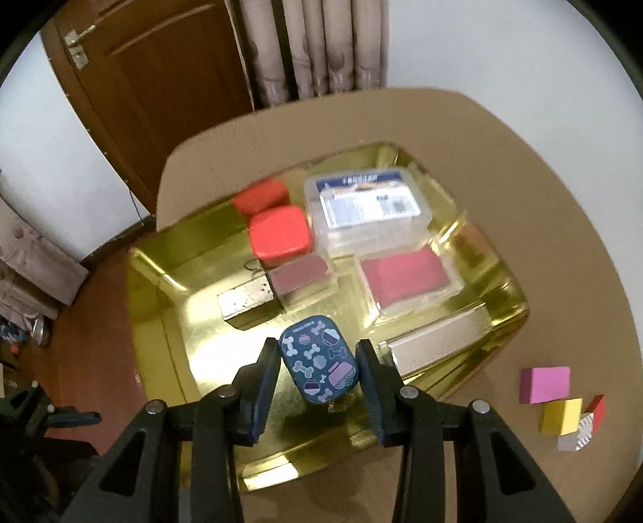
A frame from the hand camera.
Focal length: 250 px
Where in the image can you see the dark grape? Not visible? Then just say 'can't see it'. can't see it
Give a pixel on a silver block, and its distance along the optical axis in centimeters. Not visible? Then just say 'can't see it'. <249, 302>, 16 cm
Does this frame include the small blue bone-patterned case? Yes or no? Yes
